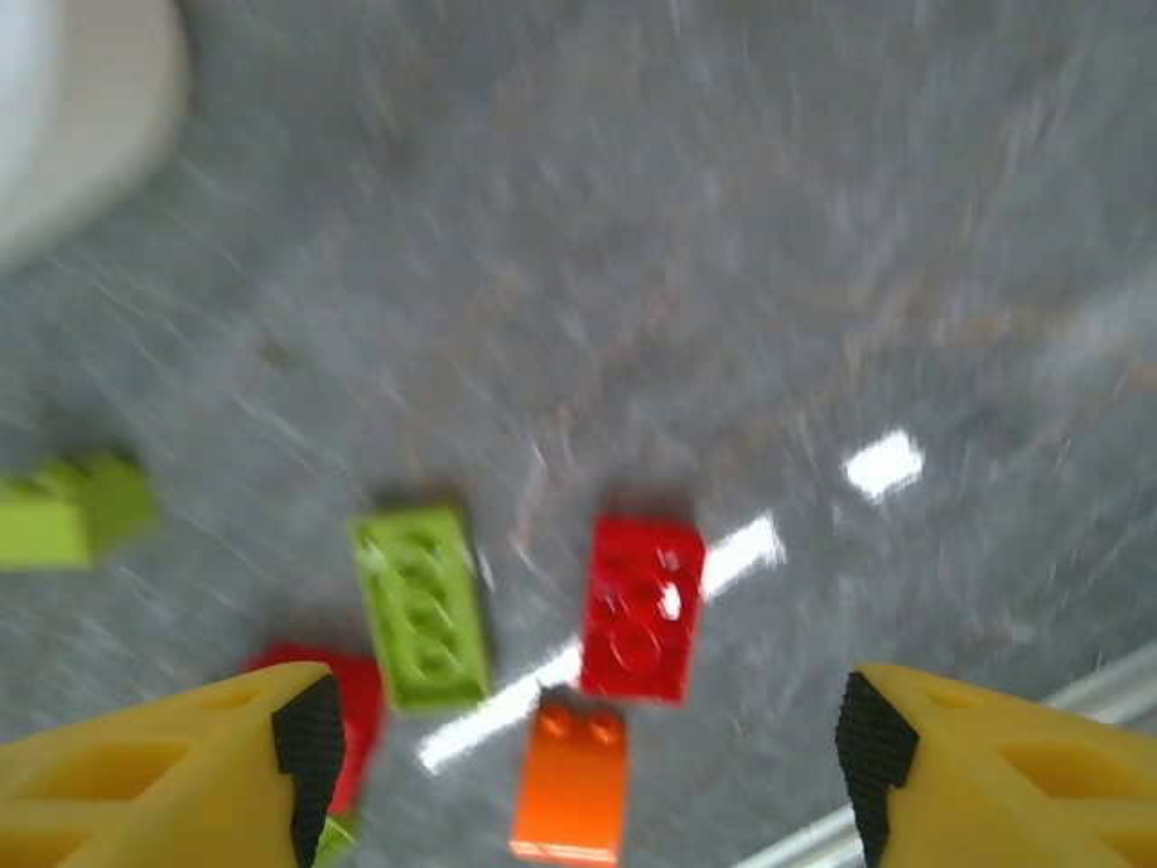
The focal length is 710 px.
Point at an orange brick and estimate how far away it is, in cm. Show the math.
Location: (570, 780)
Edges: (520, 777), (626, 790)
Size in the image = √((626 - 520)² + (790 - 777)²) = 107 px
Actual size ≈ 3.2 cm
Depth = focal length × actual size / size in the image = 710 × 3.2 / 107 = 21.2 cm
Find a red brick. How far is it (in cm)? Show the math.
Location: (642, 606)
Edges: (633, 700), (650, 518)
Size in the image = √((650 - 633)² + (700 - 518)²) = 183 px
Actual size ≈ 5.3 cm
Depth = focal length × actual size / size in the image = 710 × 5.3 / 183 = 20.6 cm
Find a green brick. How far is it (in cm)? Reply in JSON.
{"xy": [420, 606], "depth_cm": 21.5}
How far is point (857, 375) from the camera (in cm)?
20.3
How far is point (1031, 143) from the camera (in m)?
0.186
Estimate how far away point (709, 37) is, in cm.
18.4
